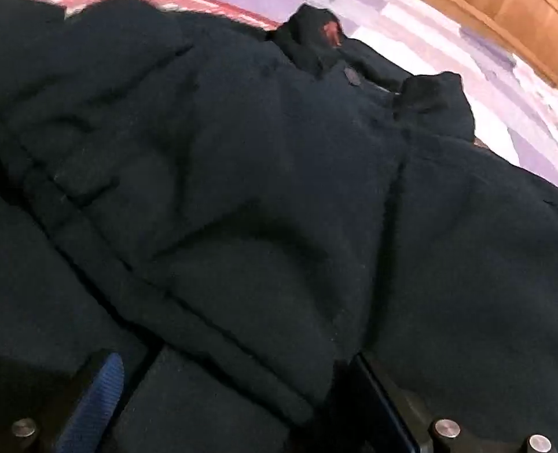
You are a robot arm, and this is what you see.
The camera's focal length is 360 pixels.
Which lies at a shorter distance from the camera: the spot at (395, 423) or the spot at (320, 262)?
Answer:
The spot at (395, 423).
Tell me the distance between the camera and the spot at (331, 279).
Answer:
About 11.8 cm.
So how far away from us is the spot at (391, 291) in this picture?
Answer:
About 13.0 cm.
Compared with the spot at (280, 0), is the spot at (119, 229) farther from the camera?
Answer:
No.
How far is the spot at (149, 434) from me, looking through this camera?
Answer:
About 8.9 cm.
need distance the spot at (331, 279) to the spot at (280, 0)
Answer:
About 57.7 cm.
